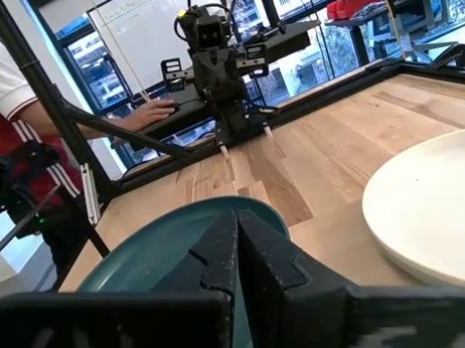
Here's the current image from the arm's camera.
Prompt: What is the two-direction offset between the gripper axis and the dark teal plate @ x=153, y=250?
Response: You'd move 0.066 m left and 0.148 m down.

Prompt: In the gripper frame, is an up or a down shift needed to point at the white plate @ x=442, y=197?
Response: You'd move down.

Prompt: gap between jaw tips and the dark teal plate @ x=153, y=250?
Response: I'd put it at 0.253 m.

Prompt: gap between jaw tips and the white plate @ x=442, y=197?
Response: I'd put it at 0.247 m.

